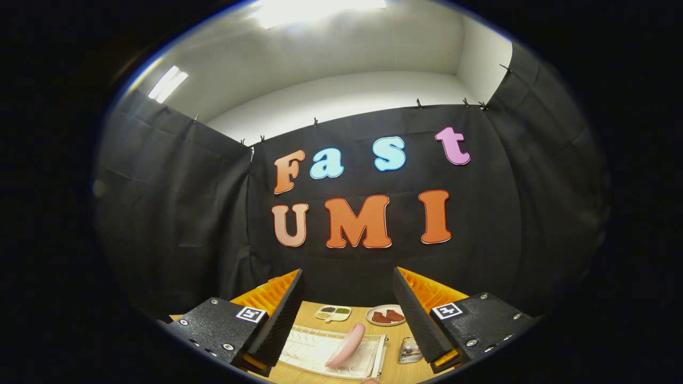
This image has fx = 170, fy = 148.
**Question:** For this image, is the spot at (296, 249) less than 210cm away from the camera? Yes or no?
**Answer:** Yes

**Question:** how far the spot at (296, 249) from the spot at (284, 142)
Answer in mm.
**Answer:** 830mm

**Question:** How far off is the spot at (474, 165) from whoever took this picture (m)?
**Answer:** 0.720m, roughly.

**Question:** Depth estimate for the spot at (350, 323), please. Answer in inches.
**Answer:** 20.9in from the camera.

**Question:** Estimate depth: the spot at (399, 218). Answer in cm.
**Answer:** I'd say 78.6cm.

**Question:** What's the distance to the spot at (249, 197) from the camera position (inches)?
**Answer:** The spot at (249, 197) sits about 44.2in away.

